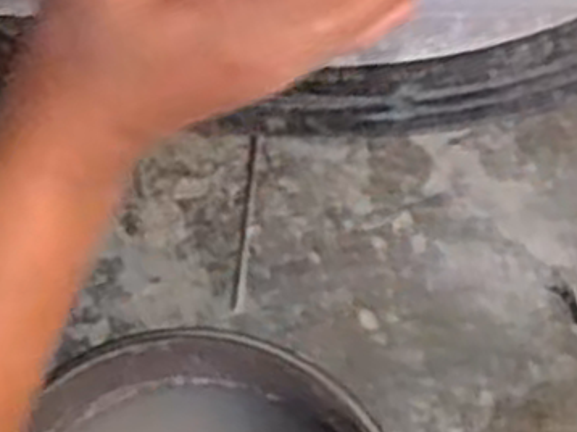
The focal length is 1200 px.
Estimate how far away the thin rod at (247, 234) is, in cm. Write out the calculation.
Endpoints: (258, 135), (236, 314)
True size ~ 13.3 cm
Apparent size = sqrt((258 - 236)**2 + (314 - 135)**2) = 180 px
Depth = focal length * true size / apparent size = 1200 * 13.3 / 180 = 88.7 cm
